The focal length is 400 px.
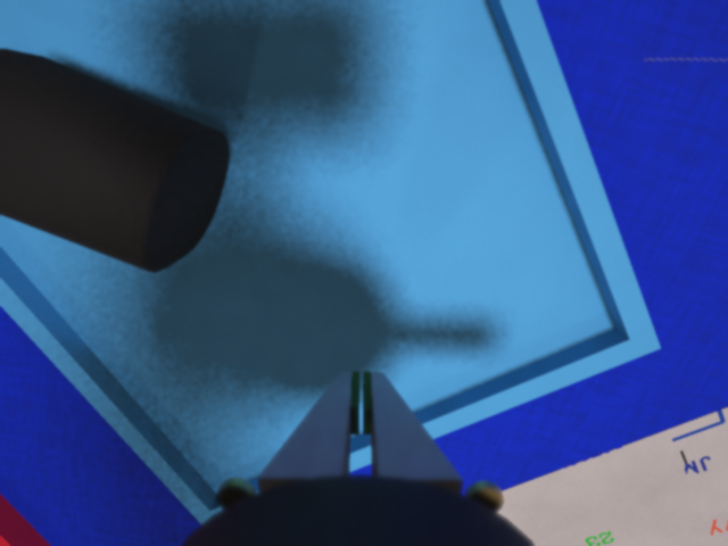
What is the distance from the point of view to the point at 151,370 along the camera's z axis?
15.2cm

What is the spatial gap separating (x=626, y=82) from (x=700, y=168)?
3.6cm

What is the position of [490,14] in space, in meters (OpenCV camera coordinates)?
(0.034, -0.070, 0.108)

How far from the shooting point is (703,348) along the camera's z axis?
0.143m

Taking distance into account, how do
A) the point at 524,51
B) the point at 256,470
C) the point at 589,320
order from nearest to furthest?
the point at 524,51 < the point at 589,320 < the point at 256,470

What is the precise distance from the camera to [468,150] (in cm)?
12.0

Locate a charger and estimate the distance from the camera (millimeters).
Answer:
(105, 164), 83 millimeters

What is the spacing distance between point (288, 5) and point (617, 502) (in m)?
0.219

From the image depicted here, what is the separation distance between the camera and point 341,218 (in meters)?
0.129

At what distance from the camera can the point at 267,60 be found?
11.4 cm

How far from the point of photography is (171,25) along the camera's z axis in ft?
0.367

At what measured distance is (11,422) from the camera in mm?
167

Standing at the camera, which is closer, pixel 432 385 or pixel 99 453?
pixel 432 385

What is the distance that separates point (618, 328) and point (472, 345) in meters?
0.048

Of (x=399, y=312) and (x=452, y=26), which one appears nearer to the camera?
(x=452, y=26)

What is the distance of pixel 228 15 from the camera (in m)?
0.111

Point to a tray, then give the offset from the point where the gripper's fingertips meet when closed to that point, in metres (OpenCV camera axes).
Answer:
[332, 226], offset (-0.009, -0.048, 0.009)

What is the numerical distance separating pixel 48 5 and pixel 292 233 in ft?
0.299

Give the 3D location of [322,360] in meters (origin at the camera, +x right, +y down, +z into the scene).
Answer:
(-0.015, 0.032, 0.147)
